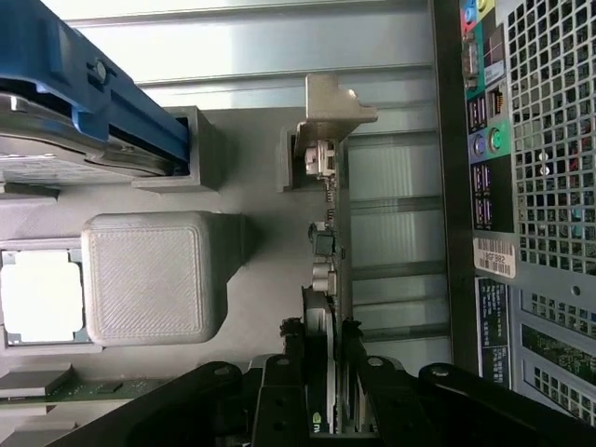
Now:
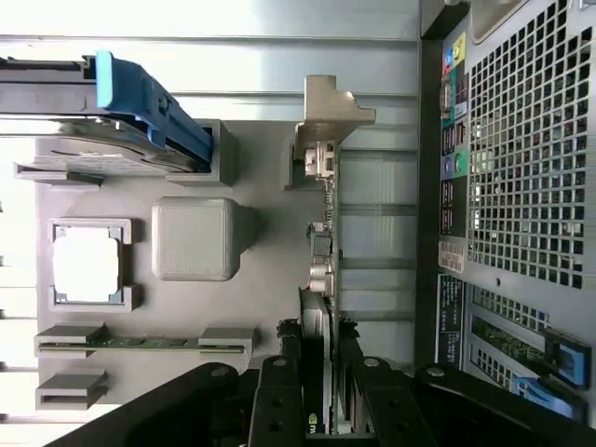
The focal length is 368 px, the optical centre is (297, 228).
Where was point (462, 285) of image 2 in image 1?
[505, 289]
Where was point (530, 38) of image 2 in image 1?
out of view
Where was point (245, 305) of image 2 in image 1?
[243, 332]
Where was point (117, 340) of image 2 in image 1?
[87, 387]
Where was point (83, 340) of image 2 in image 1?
[42, 392]
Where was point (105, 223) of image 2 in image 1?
[64, 244]
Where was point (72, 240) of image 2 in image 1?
[23, 267]
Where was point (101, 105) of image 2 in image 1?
out of view
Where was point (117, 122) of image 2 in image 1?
[13, 98]
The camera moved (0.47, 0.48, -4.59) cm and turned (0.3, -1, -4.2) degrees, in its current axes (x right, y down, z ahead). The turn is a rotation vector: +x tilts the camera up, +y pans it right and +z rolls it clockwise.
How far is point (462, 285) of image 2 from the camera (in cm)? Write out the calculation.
In image 1: (505, 289)
Lens distortion: small
With the camera's turn undone = (505, 289) rotated by (-0.3, 1, 4.2) degrees = (509, 307)
Shift in x = 509 - 462 = 47 px
Pixels from centre = 509 - 297 = 212 px
Depth = (focal length * move right - pixels from centre * move ahead) / shift = (368 * 0.47 - 212 * (-4.59)) / 47 = (172.96 - (-973.08)) / 47 = 1146.04 / 47 = 24.4 cm
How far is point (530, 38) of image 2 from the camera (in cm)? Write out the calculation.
In image 1: out of view, so can't triangulate
Estimated depth ~ 15.5 cm
